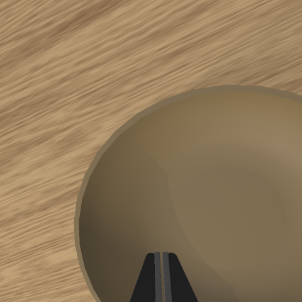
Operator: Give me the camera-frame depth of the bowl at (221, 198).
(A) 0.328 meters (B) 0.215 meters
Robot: B
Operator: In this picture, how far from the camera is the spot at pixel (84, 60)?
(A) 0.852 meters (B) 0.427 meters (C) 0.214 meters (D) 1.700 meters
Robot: C
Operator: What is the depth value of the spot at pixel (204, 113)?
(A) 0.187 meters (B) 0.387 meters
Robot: A
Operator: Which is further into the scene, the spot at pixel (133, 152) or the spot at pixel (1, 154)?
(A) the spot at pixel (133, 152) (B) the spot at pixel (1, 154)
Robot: B
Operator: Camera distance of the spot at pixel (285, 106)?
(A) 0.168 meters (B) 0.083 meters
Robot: A
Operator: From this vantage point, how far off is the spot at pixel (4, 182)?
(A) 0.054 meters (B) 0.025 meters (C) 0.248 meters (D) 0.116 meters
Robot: C
